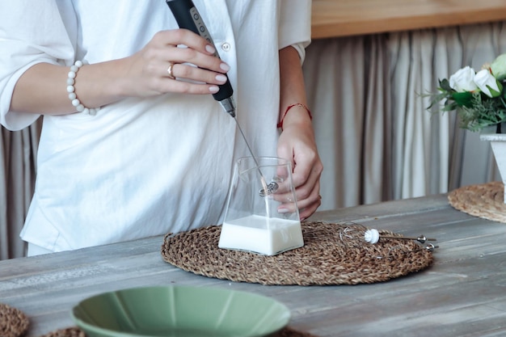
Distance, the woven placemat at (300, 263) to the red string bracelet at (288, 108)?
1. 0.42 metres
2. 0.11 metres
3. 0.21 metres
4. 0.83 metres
1.
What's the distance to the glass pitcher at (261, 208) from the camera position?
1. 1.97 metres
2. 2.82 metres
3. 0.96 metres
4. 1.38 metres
4.
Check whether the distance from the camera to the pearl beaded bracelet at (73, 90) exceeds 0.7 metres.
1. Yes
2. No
1.
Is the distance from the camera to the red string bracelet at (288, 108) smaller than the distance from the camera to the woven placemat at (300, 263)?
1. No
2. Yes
1.
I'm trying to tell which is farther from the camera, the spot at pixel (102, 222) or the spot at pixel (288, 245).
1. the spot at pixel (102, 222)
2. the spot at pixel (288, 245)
1.
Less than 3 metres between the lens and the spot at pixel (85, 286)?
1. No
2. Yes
2.
